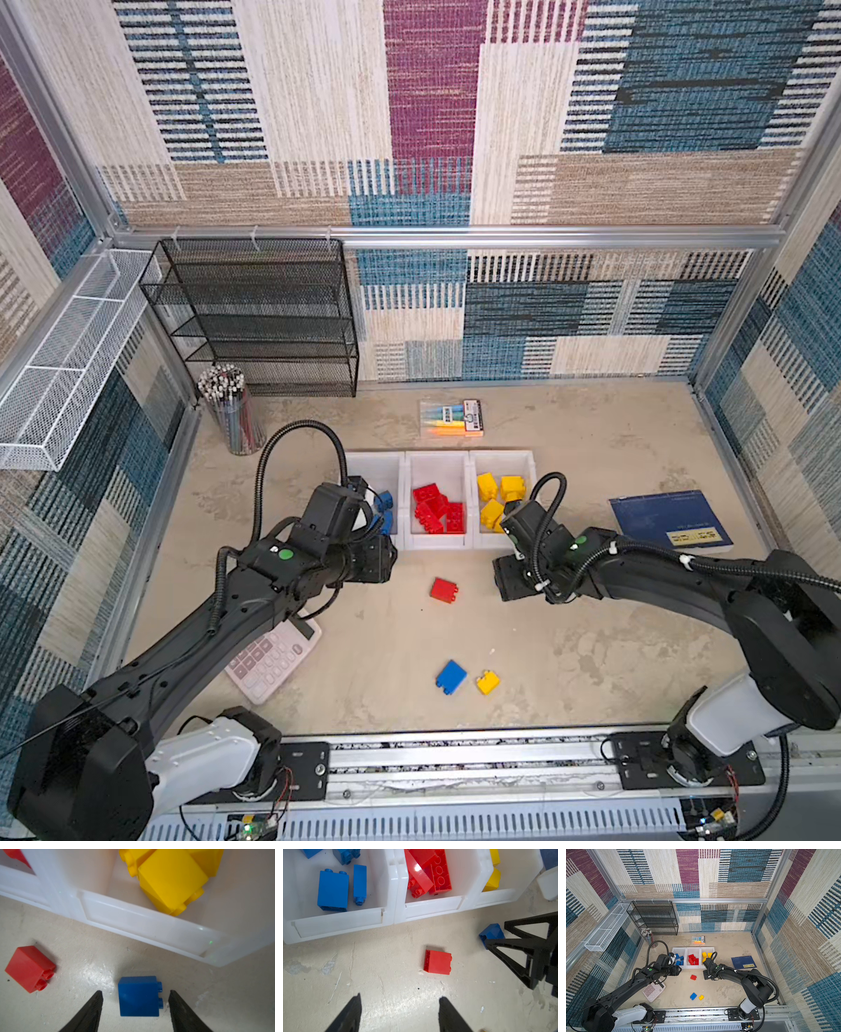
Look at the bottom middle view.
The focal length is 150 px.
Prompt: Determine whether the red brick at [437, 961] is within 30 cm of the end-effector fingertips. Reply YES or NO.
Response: YES

